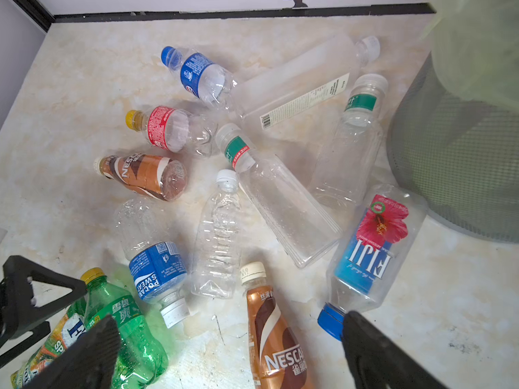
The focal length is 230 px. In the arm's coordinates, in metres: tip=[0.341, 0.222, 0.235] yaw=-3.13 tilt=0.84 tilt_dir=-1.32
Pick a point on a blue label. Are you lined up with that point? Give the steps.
Blue label: at (157, 265)
Where the gripper would land if it went straight down: (269, 296)
Error right in the picture ≈ -0.131 m
Error up in the picture ≈ 0.034 m
Picture right, in the arm's axes = (cos(yaw), sin(yaw)) = (cos(-3.13), sin(-3.13)) = (-1.000, -0.012)
Picture up, in the arm's axes = (-sin(yaw), cos(yaw)) = (0.012, -1.000)
Move = error right · picture right + error up · picture up = -0.131 · (-1.000, -0.012) + 0.034 · (0.012, -1.000) = (0.131, -0.032) m
Target = tip + move = (0.341, 0.222) + (0.131, -0.032) = (0.472, 0.190) m
Length of the move = √(0.131² + (-0.032)²) = 0.135 m
Lined up (within 0.02 m)? 0.135 ≥ 0.02, so no
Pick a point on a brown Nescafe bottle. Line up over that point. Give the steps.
Brown Nescafe bottle: at (279, 368)
Where the gripper would land if it went straight down: (269, 296)
Error right in the picture ≈ 0.007 m
Error up in the picture ≈ -0.060 m
Picture right, in the arm's axes = (cos(yaw), sin(yaw)) = (cos(-3.13), sin(-3.13)) = (-1.000, -0.012)
Picture up, in the arm's axes = (-sin(yaw), cos(yaw)) = (0.012, -1.000)
Move = error right · picture right + error up · picture up = 0.007 · (-1.000, -0.012) + (-0.060) · (0.012, -1.000) = (-0.008, 0.060) m
Target = tip + move = (0.341, 0.222) + (-0.008, 0.060) = (0.333, 0.282) m
Length of the move = √((-0.008)² + 0.060²) = 0.061 m
Lined up before moving (within 0.02 m)? 0.061 ≥ 0.02, so no
